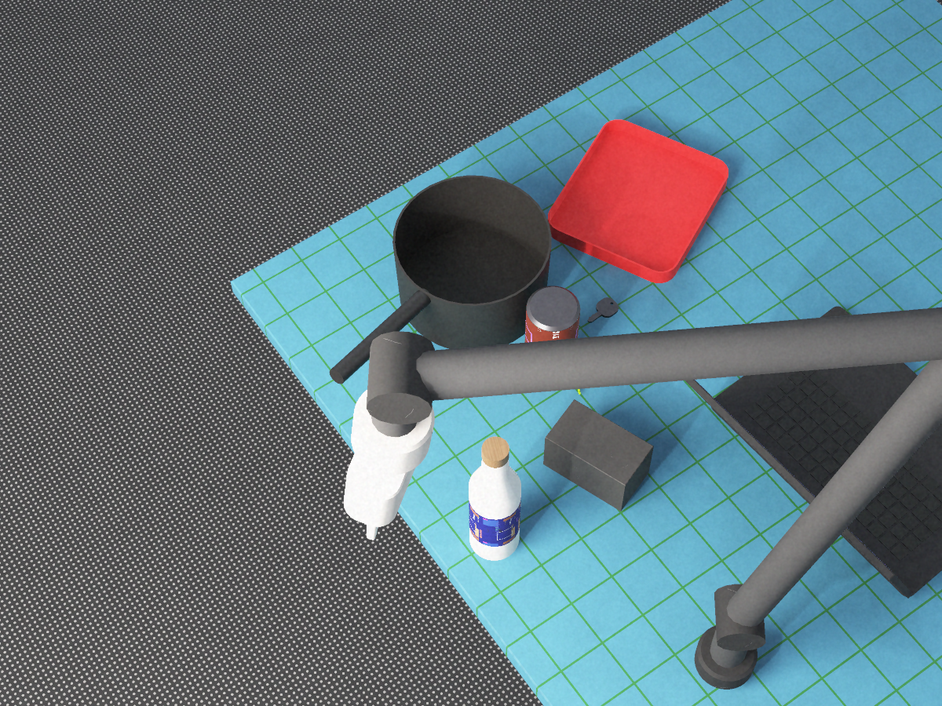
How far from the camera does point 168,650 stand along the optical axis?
2737mm

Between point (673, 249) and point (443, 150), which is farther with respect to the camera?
point (443, 150)

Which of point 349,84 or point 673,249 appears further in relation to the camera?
point 349,84

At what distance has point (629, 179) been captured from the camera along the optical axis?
224.5 cm

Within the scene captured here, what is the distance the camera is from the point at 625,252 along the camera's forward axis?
218.3cm

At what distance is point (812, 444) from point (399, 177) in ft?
4.65

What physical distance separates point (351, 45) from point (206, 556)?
3.851ft

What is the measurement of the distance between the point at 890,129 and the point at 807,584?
710mm

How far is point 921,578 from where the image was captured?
1.93 m

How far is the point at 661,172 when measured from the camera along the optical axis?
2.25 m

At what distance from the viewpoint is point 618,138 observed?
2282mm

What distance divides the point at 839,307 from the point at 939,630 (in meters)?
0.45

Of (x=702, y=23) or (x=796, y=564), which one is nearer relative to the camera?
(x=796, y=564)

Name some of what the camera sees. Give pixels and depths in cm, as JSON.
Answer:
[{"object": "pot", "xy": [464, 264], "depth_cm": 217.3}, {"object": "tray", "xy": [637, 201], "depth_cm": 222.6}]

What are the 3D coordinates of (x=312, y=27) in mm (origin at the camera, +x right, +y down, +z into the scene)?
(-332, -686, 3445)

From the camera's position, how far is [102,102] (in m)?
3.34

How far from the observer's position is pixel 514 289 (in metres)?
2.15

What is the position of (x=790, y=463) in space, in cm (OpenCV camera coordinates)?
(39.2, 13.6, 200.9)
